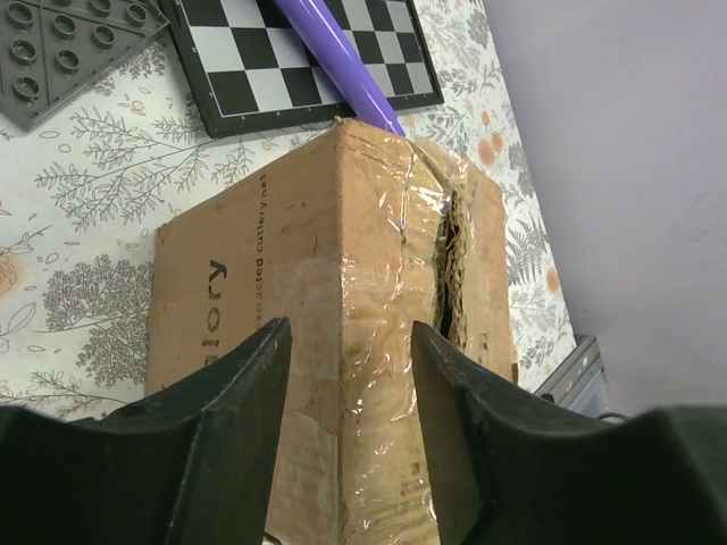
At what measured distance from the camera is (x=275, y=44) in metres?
0.386

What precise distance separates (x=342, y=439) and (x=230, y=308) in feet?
0.319

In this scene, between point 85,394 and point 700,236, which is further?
point 700,236

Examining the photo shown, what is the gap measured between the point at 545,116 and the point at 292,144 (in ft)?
1.584

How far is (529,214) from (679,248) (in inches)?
8.35

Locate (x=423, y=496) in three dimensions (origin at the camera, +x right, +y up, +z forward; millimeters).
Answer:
(26, -84, 169)

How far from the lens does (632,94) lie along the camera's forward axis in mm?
617

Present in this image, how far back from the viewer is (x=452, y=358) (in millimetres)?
107

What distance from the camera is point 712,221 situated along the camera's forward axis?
59.9cm

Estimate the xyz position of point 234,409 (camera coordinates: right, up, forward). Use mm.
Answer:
(-22, -24, 82)

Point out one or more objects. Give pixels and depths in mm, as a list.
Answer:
- ragged split (451, 261): 190 mm
- box (329, 273): 161 mm

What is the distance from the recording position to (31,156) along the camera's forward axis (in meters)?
0.279

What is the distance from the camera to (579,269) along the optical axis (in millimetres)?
745

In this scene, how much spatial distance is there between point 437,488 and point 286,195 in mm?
127

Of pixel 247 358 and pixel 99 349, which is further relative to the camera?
pixel 99 349

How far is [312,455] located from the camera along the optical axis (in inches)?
6.28

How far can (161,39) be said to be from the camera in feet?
1.123

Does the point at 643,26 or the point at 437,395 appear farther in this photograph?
the point at 643,26
